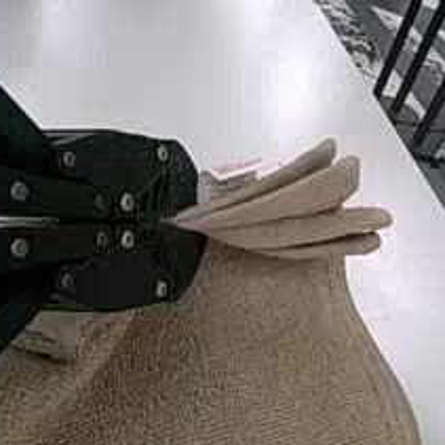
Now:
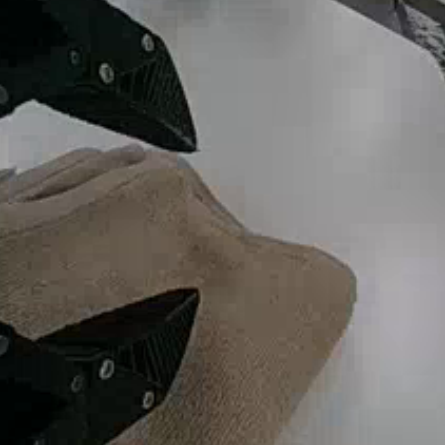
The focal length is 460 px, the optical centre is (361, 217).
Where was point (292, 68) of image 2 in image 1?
[158, 24]
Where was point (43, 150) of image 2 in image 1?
out of view
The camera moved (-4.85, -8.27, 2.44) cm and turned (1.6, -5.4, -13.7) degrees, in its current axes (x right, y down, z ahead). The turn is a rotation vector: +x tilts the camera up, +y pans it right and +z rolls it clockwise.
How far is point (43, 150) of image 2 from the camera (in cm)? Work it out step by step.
Match in image 1: out of view, so can't triangulate
Depth by eye: about 30.2 cm
